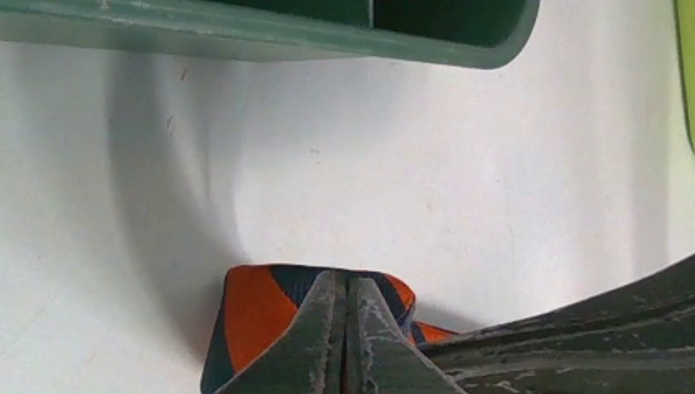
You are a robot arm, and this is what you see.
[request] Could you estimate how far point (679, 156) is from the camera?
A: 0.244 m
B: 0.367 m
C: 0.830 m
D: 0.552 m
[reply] D
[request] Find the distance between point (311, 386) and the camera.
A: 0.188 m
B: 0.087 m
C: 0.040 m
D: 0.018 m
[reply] B
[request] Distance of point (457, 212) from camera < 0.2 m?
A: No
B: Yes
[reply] A
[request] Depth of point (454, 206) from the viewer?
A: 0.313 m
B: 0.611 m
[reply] A
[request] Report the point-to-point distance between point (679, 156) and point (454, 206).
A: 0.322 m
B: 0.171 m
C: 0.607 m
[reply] A
